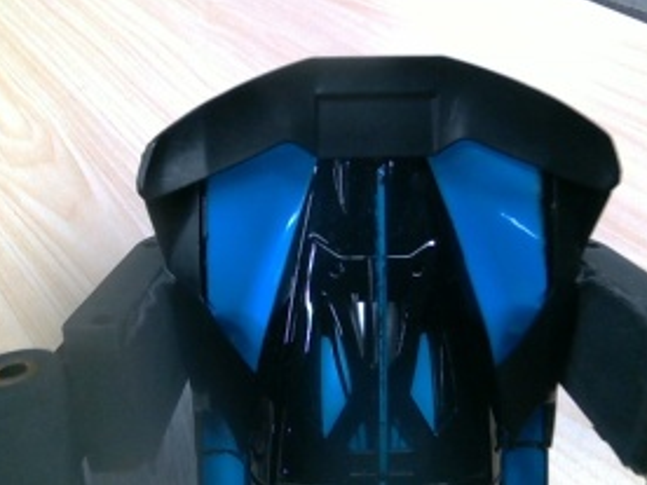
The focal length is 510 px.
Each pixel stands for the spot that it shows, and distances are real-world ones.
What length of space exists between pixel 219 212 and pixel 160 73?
0.32 meters

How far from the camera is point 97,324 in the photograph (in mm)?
62

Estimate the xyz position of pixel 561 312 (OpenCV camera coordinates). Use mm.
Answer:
(36, 11, 77)

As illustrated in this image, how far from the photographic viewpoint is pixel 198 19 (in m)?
0.38

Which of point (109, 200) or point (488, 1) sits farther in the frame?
point (488, 1)

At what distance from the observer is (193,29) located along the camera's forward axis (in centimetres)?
37.6

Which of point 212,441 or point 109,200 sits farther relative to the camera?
point 109,200

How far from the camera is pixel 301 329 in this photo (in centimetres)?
7.6

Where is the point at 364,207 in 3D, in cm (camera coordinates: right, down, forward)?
(0.6, -0.5, 7.3)

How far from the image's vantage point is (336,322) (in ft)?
0.25

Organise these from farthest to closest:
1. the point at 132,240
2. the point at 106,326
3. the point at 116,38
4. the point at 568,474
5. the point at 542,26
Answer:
the point at 116,38 → the point at 542,26 → the point at 132,240 → the point at 568,474 → the point at 106,326

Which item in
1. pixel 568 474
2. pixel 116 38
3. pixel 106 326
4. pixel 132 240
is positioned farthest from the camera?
pixel 116 38

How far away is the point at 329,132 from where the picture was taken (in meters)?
0.07

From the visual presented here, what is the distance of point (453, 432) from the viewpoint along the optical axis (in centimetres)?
7.7

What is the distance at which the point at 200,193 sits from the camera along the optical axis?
0.239 feet

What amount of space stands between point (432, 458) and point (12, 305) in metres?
0.26

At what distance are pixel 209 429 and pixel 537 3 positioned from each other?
384mm

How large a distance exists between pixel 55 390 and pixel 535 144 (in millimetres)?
67

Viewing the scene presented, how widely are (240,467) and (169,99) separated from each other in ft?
1.00

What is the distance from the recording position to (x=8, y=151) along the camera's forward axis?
12.78 inches

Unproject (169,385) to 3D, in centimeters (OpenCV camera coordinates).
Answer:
(-2.3, 2.2, 7.7)

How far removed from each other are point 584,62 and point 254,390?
334mm

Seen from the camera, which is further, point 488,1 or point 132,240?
point 488,1
